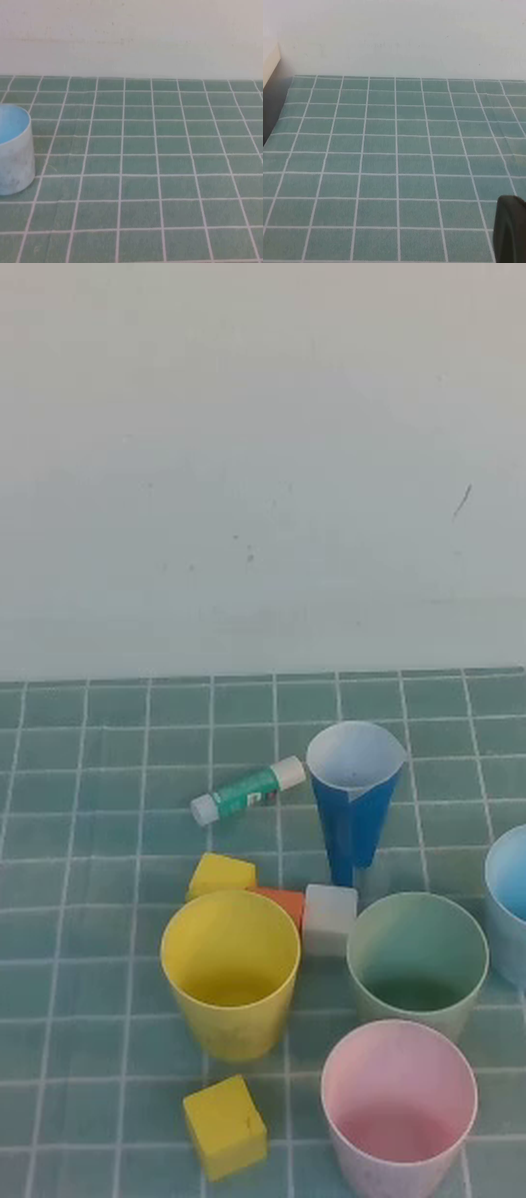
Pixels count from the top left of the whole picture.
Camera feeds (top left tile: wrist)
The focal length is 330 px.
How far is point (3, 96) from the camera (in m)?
0.51
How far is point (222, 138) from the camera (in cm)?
48.0
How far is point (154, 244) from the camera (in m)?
0.34
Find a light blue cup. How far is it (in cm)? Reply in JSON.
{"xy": [9, 151], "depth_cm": 33.1}
